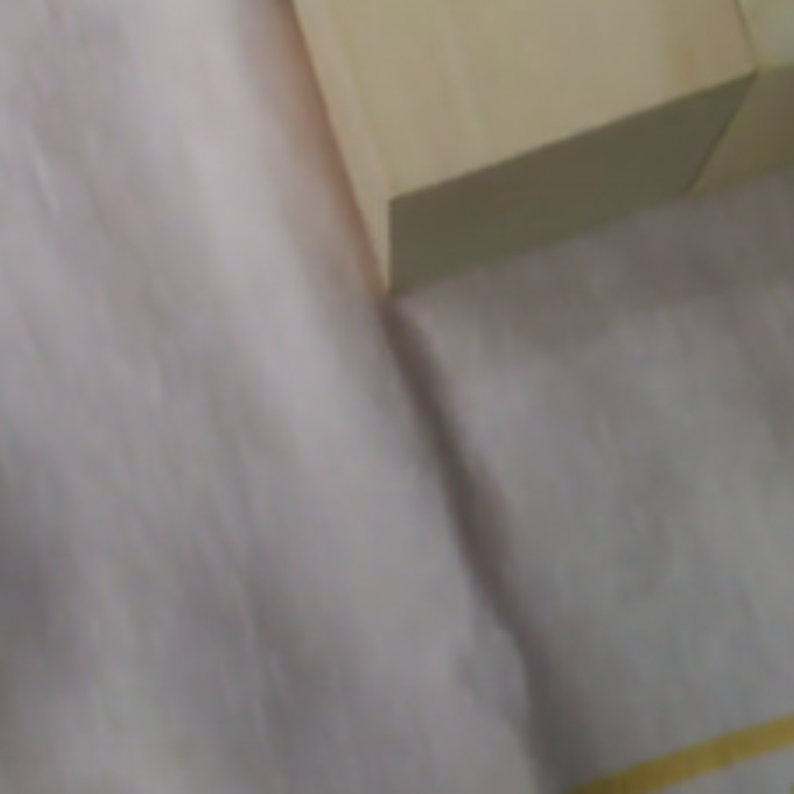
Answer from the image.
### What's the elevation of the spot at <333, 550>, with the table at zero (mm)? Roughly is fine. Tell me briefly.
It's 0 mm up.

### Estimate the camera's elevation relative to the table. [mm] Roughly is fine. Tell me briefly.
It's 293 mm up.

